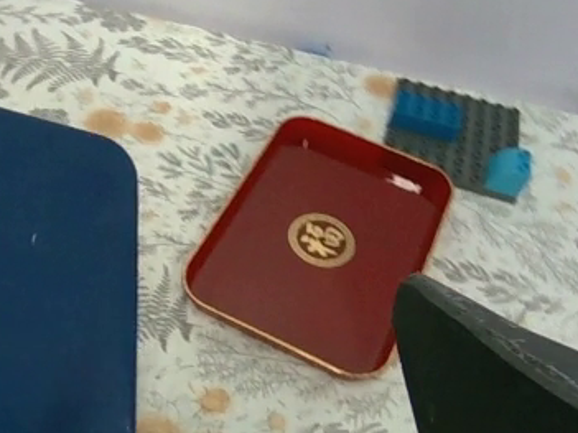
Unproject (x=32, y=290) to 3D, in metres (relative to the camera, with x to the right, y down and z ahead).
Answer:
(-0.109, 0.031, 0.291)

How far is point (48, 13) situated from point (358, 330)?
474 mm

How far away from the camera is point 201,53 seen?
29.32 inches

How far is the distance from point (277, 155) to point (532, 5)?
289 millimetres

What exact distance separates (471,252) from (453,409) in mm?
529

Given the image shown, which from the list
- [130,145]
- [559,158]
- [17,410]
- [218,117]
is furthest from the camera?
[559,158]

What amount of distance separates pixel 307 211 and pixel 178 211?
0.111m

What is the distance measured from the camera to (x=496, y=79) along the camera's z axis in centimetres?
78.4

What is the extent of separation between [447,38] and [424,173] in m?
0.177

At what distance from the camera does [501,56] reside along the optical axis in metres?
0.763

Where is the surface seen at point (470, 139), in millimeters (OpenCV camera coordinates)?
(170, -75, 709)

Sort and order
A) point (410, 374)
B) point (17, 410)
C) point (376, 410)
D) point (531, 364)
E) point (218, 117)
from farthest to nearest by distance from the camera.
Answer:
point (218, 117) > point (376, 410) > point (17, 410) > point (410, 374) > point (531, 364)

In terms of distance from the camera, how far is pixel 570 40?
0.740 meters

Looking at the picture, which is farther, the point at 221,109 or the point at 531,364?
the point at 221,109

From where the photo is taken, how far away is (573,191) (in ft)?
2.319

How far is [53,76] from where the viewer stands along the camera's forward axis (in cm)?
68.1

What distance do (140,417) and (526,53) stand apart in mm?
533

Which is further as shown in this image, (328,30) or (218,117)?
(328,30)

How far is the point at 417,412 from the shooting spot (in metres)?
0.140

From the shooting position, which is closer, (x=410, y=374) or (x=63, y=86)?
(x=410, y=374)

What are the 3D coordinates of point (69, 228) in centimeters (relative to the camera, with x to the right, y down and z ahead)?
(-9.9, 0.5, 31.3)

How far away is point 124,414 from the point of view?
0.291 meters

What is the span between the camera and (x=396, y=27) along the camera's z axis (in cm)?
75.3
